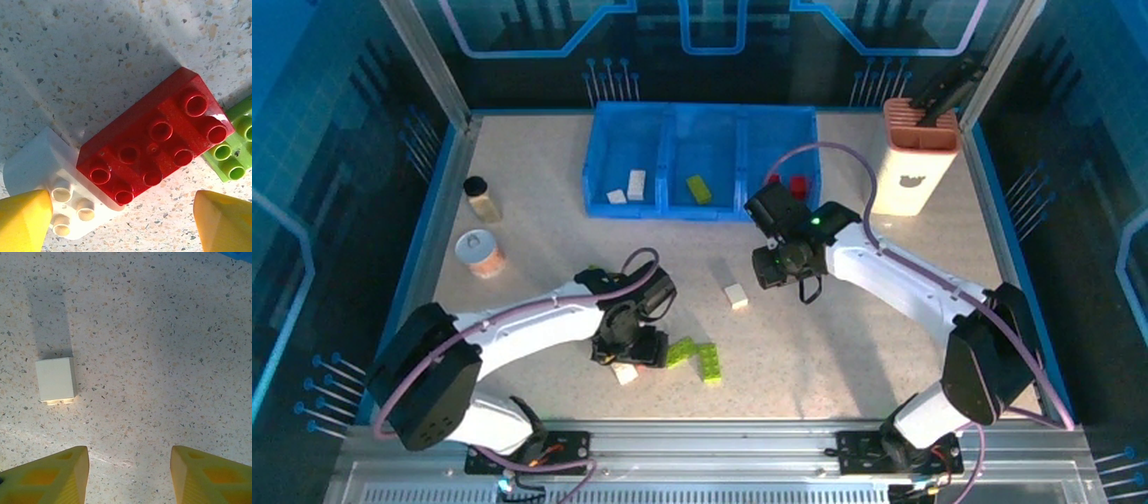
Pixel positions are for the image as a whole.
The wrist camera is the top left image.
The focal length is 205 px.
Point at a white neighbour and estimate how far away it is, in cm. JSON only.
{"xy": [47, 181], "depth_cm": 9.2}
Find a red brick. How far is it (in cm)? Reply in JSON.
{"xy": [152, 144], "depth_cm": 8.7}
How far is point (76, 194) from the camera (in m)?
0.095
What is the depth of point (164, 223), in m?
0.133
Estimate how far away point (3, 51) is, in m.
0.086
